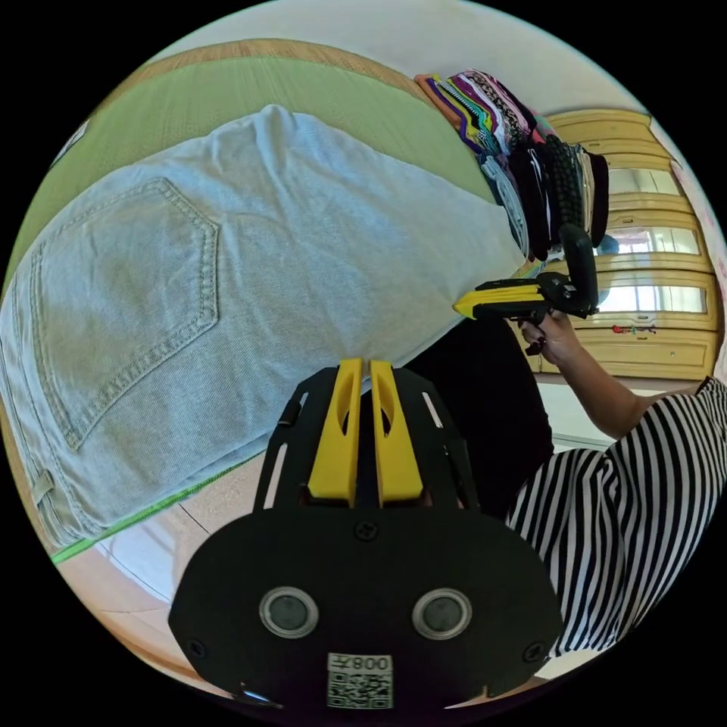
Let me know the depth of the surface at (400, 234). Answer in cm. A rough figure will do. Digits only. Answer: 27
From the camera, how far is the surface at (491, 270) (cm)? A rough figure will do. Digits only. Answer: 42
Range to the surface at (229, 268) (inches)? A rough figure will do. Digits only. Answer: 6
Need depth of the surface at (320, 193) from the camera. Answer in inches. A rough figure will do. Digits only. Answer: 8
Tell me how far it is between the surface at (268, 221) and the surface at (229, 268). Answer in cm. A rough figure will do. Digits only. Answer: 7
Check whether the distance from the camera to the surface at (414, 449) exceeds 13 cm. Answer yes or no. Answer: No.
